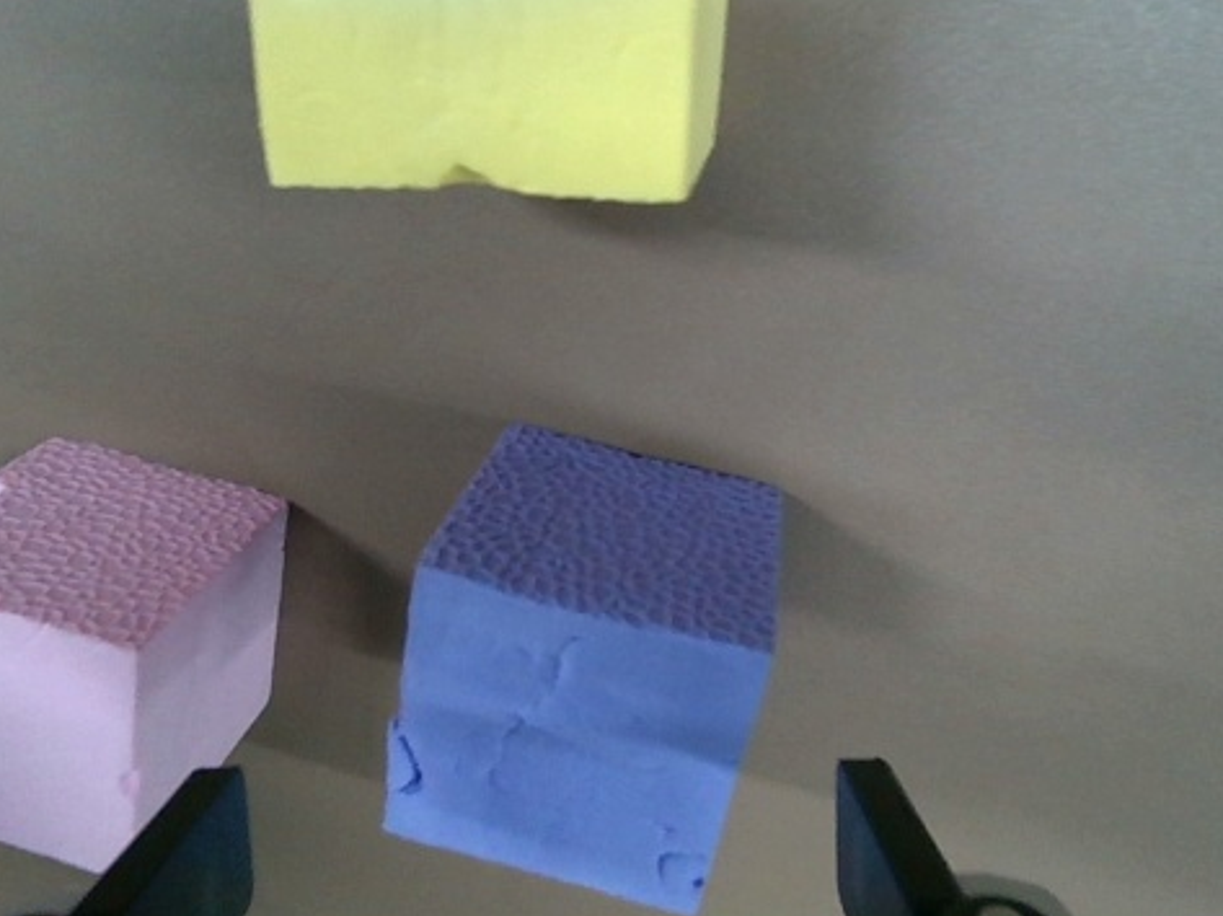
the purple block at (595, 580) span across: 5.7 centimetres
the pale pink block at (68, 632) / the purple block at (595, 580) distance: 9.7 centimetres
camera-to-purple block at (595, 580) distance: 16.6 centimetres
